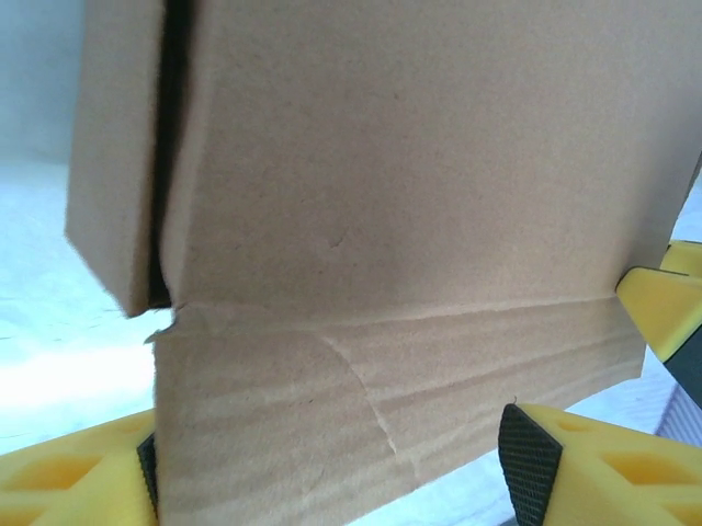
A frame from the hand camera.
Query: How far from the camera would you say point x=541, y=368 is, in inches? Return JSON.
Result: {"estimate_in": 6.4}
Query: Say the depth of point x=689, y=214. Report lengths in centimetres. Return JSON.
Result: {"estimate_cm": 38.0}
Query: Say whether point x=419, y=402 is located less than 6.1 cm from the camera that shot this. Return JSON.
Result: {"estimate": false}
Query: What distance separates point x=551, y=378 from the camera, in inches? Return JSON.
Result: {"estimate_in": 6.7}
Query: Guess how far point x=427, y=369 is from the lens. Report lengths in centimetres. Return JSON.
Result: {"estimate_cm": 11.6}
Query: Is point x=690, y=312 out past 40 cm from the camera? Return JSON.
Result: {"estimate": false}
